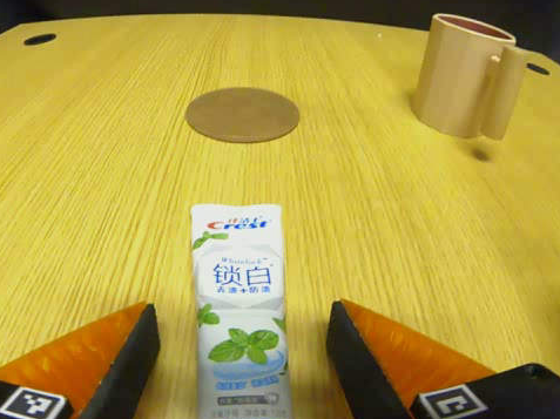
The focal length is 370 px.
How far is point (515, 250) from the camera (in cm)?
17.8
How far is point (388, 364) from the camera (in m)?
0.093
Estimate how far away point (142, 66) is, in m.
0.389
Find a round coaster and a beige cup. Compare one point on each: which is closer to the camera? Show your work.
Round coaster: pixel (237, 114), depth ~ 29.9 cm
Beige cup: pixel (472, 55), depth ~ 23.5 cm
Depths: 23.5 < 29.9
Closer: beige cup
